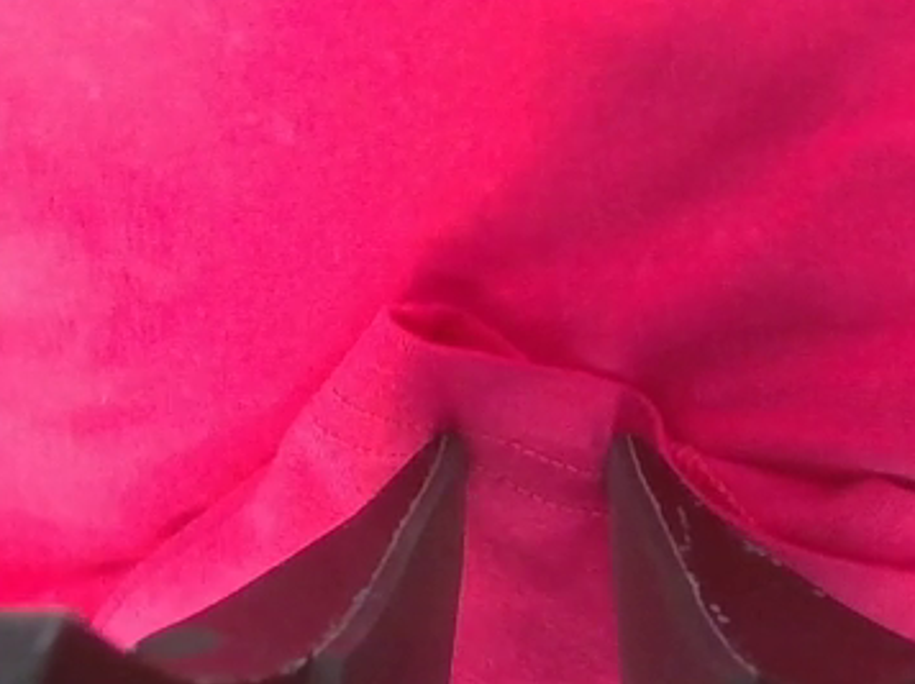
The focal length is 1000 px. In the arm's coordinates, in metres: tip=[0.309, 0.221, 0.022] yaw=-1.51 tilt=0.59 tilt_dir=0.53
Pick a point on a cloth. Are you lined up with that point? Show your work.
Cloth: at (834, 106)
Where the gripper would land: (530, 459)
Error right in the picture ≈ 0.038 m
Error up in the picture ≈ 0.052 m
Picture right, in the arm's axes = (cos(yaw), sin(yaw)) = (cos(-1.51), sin(-1.51)) = (0.061, -0.998)
Picture up, in the arm's axes = (-sin(yaw), cos(yaw)) = (0.998, 0.061)
Move = error right × picture right + error up × picture up = 0.038 × (0.061, -0.998) + 0.052 × (0.998, 0.061) = (0.054, -0.035) m
Goal = tip + move = (0.309, 0.221) + (0.054, -0.035) = (0.363, 0.186) m
Distance to move = √(0.054² + (-0.035)²) = 0.064 m
Lined up (within 0.02 m)? 0.064 ≥ 0.02, so no
